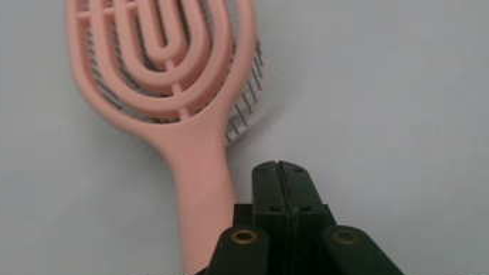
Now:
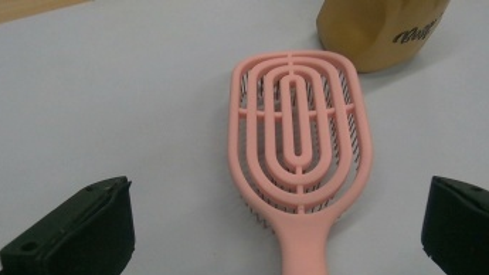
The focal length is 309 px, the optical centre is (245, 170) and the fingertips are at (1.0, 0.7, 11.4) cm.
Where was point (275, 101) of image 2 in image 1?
out of view
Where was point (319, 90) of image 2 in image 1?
out of view
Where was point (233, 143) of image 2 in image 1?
[76, 58]
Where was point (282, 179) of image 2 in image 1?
[151, 84]
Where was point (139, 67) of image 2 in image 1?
out of view
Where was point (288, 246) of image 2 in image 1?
[174, 162]
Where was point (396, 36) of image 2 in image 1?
out of view
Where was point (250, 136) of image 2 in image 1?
[98, 43]
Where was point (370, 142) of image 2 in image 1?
[247, 1]
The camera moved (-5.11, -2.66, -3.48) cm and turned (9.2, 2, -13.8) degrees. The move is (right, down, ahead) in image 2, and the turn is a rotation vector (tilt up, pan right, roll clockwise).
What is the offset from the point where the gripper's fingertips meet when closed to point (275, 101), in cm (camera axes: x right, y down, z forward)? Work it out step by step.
Same point in image 1: out of view, so can't triangulate
Depth by eye ≈ 17.6 cm
Right of the camera = (x - centre x) * depth / focal length = (275 - 245) * 17.6 / 309 = 1.7 cm
Down from the camera = (y - centre y) * depth / focal length = (101 - 170) * 17.6 / 309 = -3.9 cm
From the fingertips = (right, down, depth) - fingertips = (1.7, -3.9, 17.6) - (1.0, 0.7, 11.4) = (0.7, -4.6, 6.2) cm
Would closing now pinch that exact spot? no
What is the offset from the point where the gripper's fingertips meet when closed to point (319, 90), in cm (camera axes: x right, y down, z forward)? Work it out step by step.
Same point in image 1: out of view, so can't triangulate
Depth by eye ≈ 17.3 cm
Right of the camera = (x - centre x) * depth / focal length = (319 - 245) * 17.3 / 309 = 4.1 cm
Down from the camera = (y - centre y) * depth / focal length = (90 - 170) * 17.3 / 309 = -4.5 cm
From the fingertips = (right, down, depth) - fingertips = (4.1, -4.5, 17.3) - (1.0, 0.7, 11.4) = (3.1, -5.2, 5.9) cm
Would closing now pinch that exact spot? no
